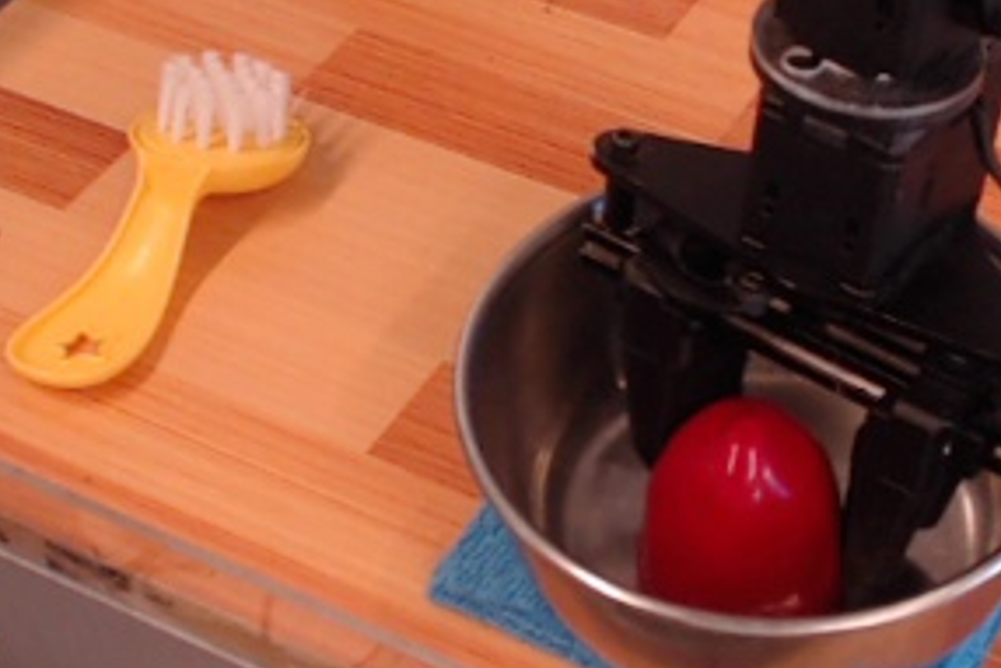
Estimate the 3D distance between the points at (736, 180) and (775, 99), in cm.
3.8
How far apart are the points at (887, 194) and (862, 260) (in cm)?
1.5
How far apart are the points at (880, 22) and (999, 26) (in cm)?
2.0
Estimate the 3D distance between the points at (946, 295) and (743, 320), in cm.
4.4
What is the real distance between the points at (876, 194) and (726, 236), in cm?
3.7
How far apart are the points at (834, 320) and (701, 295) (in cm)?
2.7
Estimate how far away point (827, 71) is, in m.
0.350
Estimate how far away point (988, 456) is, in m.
0.385
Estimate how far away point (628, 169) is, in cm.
40.1
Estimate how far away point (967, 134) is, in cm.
38.3
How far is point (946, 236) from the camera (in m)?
0.394
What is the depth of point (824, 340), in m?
0.395
